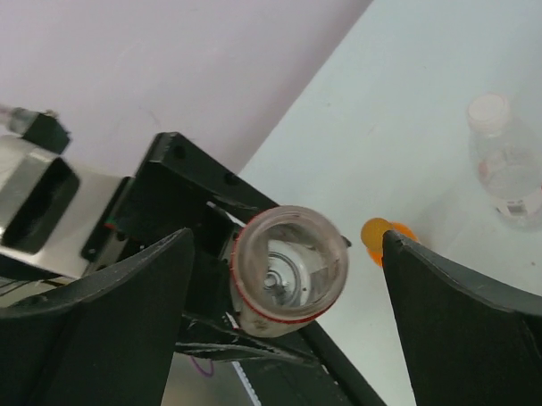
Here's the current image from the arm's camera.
Would cropping away the left half of this picture keep the white cap at (x=488, y=113) in view?
Yes
Would the test x < width / 2 evaluate to true for the white cap at (x=488, y=113)?
No
Is the bottle at (x=509, y=159) closer to the right or left edge of the photo?
Right
Which side of the bottle at (x=509, y=159) is its far side from the gripper, left or right, as the camera sees it?
Right
